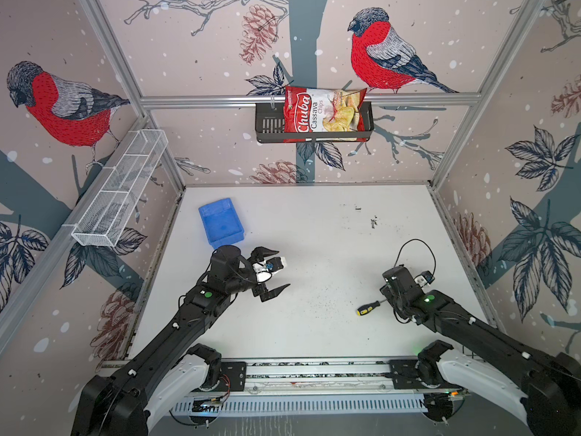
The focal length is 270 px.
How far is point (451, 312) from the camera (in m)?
0.567
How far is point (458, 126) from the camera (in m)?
1.045
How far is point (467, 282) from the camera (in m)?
0.938
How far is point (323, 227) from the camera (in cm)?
107.3
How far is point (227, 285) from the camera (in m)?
0.624
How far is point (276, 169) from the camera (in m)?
1.217
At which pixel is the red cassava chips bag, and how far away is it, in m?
(305, 109), 0.889 m
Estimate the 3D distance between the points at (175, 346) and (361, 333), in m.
0.568
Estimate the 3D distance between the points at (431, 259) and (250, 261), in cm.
49.4
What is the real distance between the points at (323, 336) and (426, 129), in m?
0.876
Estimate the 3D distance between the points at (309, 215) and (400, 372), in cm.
60.9
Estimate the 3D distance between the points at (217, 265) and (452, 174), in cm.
108.9
